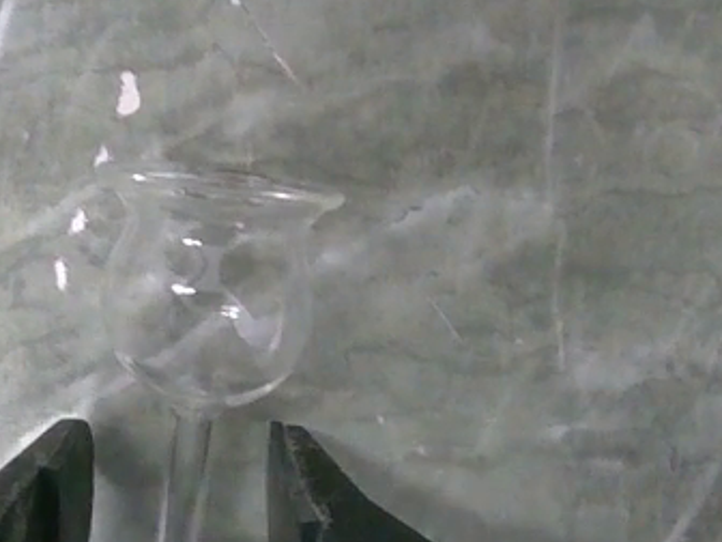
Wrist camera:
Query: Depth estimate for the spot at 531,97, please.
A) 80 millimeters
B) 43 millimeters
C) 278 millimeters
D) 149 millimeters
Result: D
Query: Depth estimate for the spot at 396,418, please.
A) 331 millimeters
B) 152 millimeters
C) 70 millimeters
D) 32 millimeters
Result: B
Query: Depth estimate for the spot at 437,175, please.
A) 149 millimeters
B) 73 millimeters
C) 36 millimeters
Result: A
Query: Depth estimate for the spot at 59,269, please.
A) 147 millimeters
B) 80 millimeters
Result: A
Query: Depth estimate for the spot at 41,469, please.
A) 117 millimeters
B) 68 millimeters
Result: A
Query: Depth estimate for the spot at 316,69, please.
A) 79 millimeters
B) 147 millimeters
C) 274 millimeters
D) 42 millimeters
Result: B
